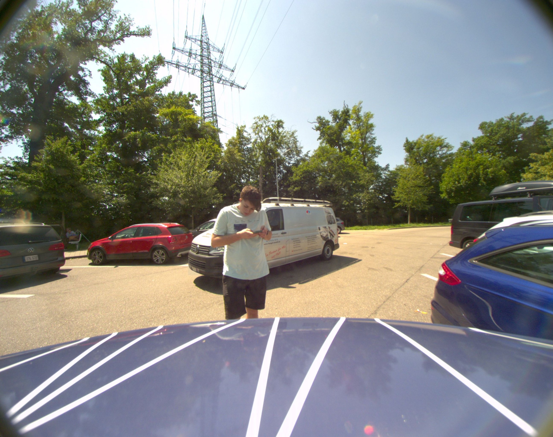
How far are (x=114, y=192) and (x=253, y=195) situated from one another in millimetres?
14868

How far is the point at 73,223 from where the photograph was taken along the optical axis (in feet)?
57.6

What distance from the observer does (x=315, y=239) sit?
20.4 ft

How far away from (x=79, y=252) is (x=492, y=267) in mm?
15376

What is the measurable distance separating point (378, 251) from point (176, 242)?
868 centimetres

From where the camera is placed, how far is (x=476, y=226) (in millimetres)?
6416

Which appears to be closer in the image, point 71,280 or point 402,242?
point 71,280

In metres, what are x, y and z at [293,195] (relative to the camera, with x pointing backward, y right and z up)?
(-26.33, 2.10, 3.33)

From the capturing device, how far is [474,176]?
23.9 metres

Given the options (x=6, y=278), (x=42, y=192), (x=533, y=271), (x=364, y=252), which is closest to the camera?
(x=533, y=271)

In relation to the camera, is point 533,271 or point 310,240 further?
point 310,240

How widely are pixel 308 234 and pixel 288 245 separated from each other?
39.8 inches

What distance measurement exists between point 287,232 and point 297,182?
869 inches

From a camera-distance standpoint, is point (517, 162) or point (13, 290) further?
point (517, 162)

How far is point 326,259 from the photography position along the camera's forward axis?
22.3 feet

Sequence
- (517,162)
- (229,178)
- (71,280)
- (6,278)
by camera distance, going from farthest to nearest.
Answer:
(517,162) → (229,178) → (71,280) → (6,278)

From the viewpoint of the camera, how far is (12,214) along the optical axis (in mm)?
15868

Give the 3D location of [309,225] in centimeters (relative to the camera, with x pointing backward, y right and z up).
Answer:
(-617, 101, -16)

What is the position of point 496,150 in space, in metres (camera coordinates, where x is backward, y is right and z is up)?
(-45.41, 51.32, 16.46)

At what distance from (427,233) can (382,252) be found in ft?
39.0

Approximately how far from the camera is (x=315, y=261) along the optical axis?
7.39 m

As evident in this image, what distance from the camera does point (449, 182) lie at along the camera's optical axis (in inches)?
1021

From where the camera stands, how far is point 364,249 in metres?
9.65
